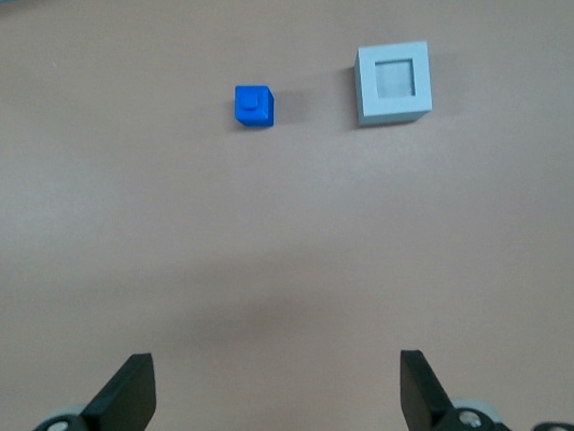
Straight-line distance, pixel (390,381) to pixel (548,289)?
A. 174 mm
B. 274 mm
B
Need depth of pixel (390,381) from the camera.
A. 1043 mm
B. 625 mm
B
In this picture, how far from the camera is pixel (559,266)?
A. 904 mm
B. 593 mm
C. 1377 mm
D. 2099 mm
B
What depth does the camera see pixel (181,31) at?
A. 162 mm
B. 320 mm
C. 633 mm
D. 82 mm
C
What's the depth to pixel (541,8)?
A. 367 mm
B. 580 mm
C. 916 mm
B
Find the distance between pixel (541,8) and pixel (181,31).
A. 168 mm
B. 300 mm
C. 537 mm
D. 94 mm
C
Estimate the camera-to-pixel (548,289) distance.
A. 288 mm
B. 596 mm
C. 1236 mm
B
